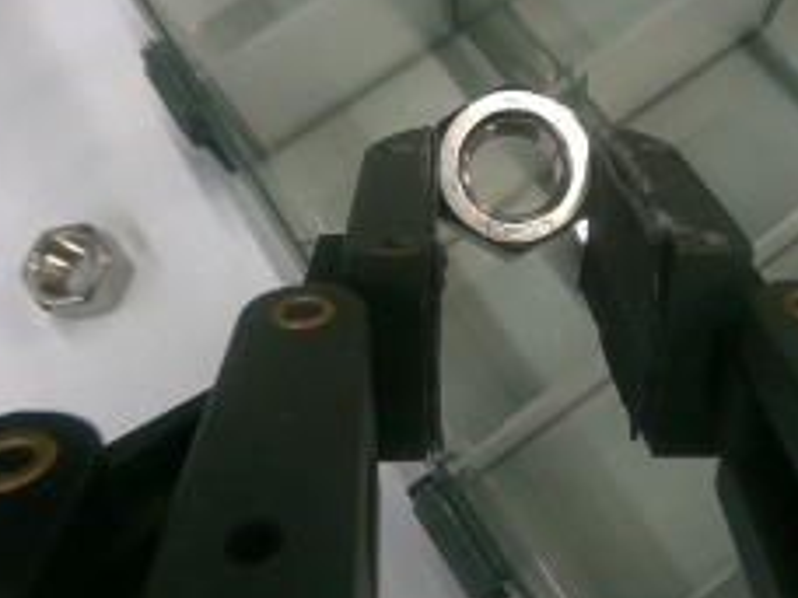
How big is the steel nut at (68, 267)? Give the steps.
True span ≈ 2.4 cm
Edges: (29, 252), (123, 290)
Span in pixels = √((123 − 29)² + (290 − 252)²) = 101 px
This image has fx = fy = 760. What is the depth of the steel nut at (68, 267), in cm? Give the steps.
Depth = focal length × true span ÷ span in pixels = 760 × 2.4 ÷ 101 = 18.1 cm
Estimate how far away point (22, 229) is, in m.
0.201
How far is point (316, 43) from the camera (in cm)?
17.5
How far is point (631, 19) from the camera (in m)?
0.203
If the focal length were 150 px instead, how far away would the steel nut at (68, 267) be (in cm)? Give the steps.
Depth = focal length × true span ÷ span in pixels = 150 × 2.4 ÷ 101 = 3.6 cm
